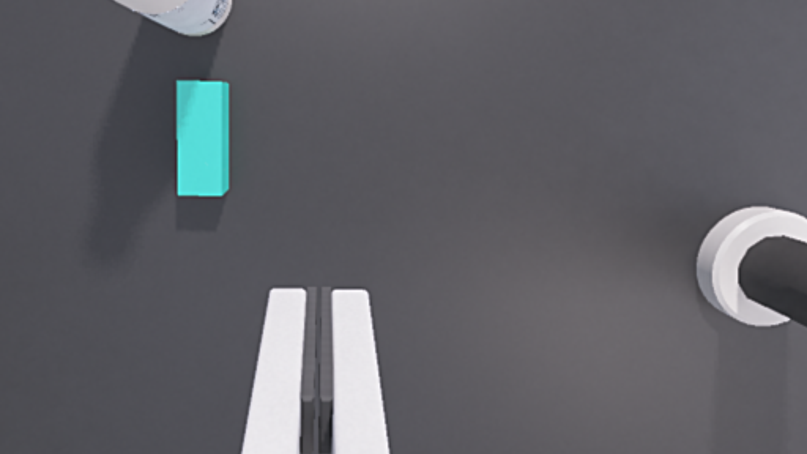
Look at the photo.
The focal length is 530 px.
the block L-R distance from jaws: Left 8.2 centimetres
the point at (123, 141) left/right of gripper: Left
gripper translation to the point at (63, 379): Left 20.4 centimetres, then down 22.8 centimetres, then forward 24.0 centimetres
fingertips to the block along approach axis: 25.3 centimetres
